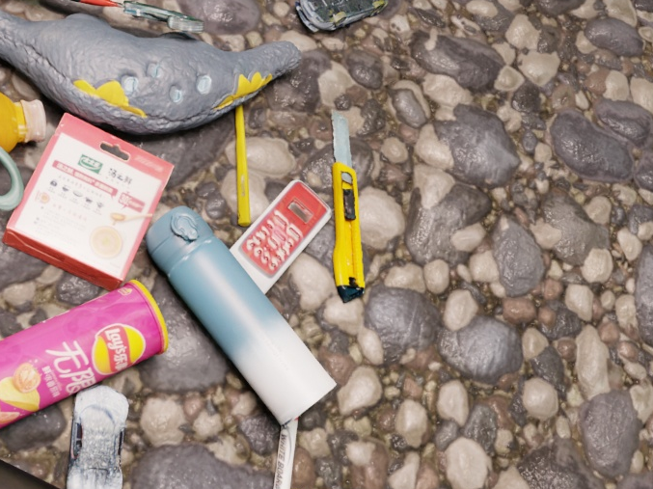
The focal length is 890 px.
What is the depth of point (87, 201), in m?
0.79
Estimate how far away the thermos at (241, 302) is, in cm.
81.1
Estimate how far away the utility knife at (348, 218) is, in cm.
92.0
